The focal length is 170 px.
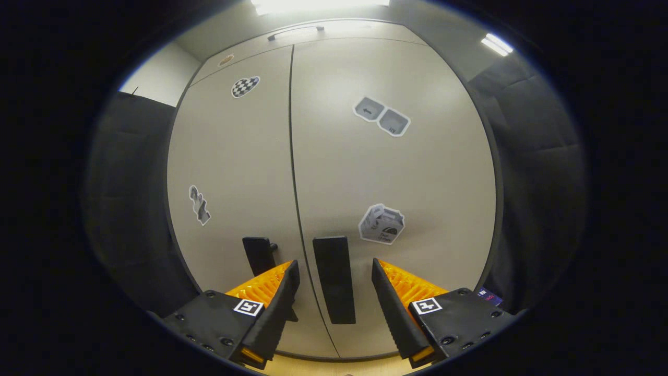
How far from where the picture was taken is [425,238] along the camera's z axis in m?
0.16

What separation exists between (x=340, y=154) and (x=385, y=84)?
0.12 m

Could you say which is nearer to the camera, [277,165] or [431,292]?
[431,292]

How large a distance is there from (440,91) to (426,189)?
158mm

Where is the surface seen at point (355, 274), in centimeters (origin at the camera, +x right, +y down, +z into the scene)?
(2.3, 10.6, 16.7)

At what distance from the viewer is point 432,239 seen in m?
0.16

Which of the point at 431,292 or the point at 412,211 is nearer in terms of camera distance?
the point at 431,292

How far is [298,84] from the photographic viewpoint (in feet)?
0.55

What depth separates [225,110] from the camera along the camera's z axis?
0.580 ft

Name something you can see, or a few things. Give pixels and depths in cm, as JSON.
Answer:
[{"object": "cabinet", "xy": [334, 172], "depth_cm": 16.7}]

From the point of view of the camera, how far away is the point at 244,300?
65mm

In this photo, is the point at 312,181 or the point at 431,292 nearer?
the point at 431,292

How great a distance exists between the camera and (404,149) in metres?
0.16

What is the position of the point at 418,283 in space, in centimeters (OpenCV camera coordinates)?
(6.0, 7.5, 9.2)

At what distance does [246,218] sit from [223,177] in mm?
67

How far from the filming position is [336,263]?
0.14 m

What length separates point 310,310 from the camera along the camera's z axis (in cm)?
17.2

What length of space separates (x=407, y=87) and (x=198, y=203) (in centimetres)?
33.6
